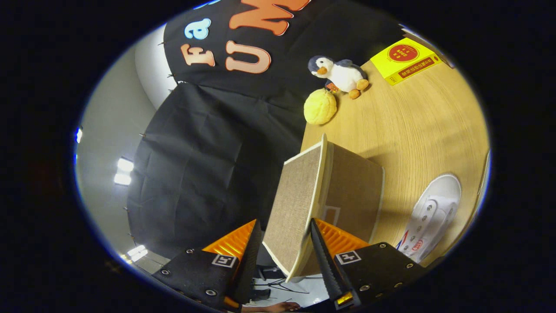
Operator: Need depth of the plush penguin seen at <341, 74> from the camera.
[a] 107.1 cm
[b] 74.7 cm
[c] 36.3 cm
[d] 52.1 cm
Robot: c
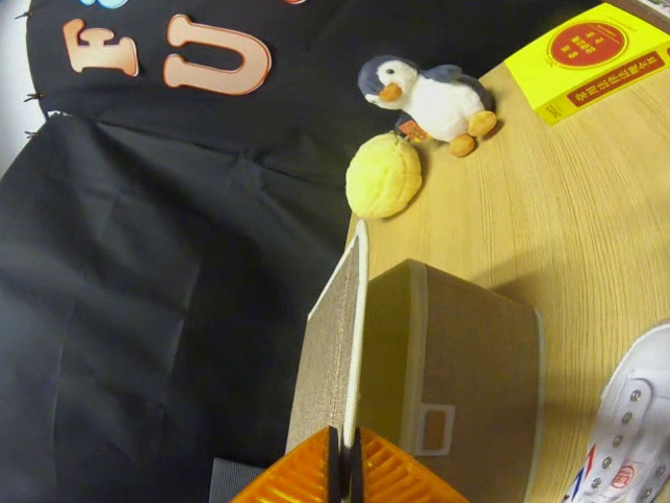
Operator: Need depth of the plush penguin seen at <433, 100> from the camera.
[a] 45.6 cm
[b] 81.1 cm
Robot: a
